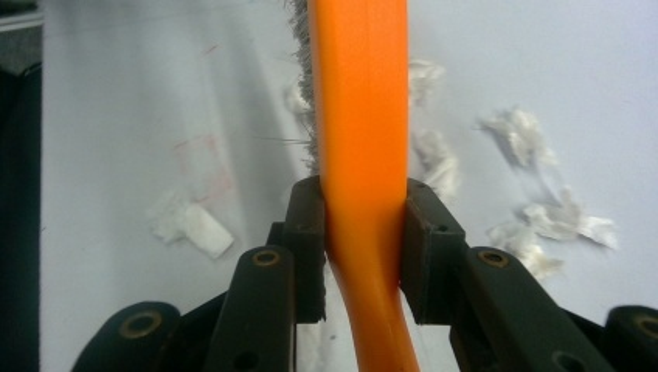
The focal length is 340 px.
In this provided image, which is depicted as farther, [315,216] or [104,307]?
[104,307]

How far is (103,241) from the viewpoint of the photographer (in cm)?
20.1

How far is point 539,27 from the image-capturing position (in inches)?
10.70

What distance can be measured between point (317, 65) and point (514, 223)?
185mm

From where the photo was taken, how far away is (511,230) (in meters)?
0.21

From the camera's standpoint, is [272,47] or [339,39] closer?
[339,39]

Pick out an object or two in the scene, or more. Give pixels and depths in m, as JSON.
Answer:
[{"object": "orange-backed brush", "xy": [365, 140], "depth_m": 0.085}]

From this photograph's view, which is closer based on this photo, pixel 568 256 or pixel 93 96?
pixel 568 256

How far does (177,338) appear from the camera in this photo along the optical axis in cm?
5.7

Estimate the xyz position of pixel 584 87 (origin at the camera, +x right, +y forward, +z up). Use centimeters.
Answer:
(19.3, 25.3, 7.4)

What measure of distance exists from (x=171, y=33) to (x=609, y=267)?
0.34 metres

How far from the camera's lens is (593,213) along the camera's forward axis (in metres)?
0.22

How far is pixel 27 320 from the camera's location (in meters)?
0.18

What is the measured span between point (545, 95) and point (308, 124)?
0.18 m

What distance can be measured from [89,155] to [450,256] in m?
0.24

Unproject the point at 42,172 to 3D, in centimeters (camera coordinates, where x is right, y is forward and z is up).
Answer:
(-18.2, 21.4, 0.8)

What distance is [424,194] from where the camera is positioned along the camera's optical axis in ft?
0.31

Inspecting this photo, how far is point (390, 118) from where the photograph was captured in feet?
0.28
